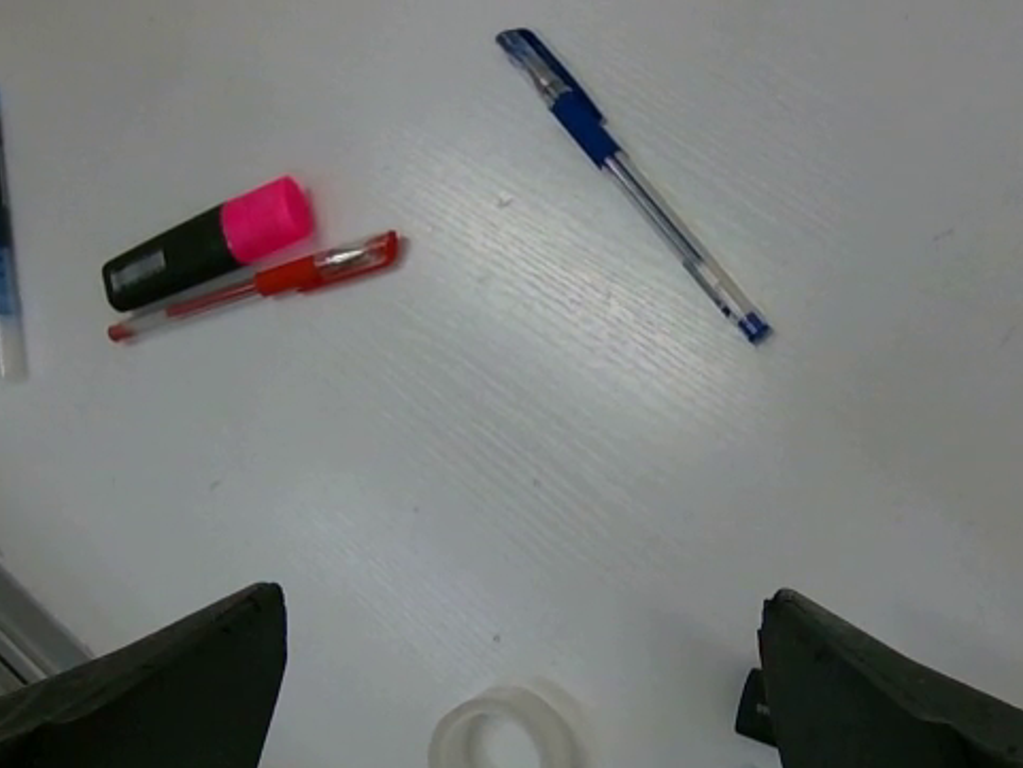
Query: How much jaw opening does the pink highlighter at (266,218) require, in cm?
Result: 2.6 cm.
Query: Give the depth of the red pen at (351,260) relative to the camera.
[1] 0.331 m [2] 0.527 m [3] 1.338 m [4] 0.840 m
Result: [1]
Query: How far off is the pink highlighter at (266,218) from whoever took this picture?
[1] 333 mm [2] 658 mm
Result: [1]
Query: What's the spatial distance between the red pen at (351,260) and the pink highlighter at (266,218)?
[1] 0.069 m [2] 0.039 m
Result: [2]
